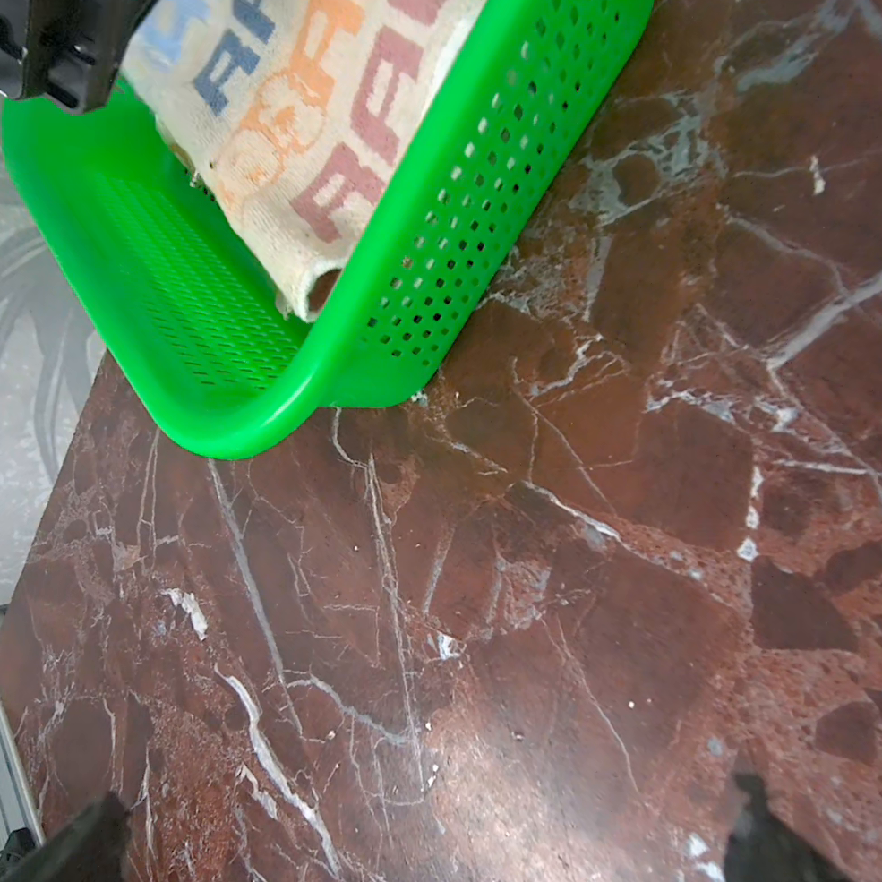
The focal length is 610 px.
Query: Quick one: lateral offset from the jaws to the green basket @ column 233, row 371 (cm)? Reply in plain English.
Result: Relative to the jaws, the side-to-side position of the green basket @ column 233, row 371 is 7.6 centimetres to the left.
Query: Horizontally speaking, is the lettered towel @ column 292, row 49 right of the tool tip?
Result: No
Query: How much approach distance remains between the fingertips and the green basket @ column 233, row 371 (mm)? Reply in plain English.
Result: The remaining forward travel before the fingers are even with the green basket @ column 233, row 371 is 193 millimetres.
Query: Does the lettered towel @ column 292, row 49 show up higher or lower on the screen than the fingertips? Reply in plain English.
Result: The lettered towel @ column 292, row 49 is higher in the shot.
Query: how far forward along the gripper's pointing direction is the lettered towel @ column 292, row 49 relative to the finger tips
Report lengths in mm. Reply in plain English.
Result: Moving straight along its axis, the tool tip reaches the level of the lettered towel @ column 292, row 49 after 277 millimetres.
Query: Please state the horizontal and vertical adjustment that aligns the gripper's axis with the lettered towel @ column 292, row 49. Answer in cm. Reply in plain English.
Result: In the tool frame, pointing the fingers straight at the lettered towel @ column 292, row 49 calls for a shift of 5.4 centimetres to the left and 13.0 centimetres up.
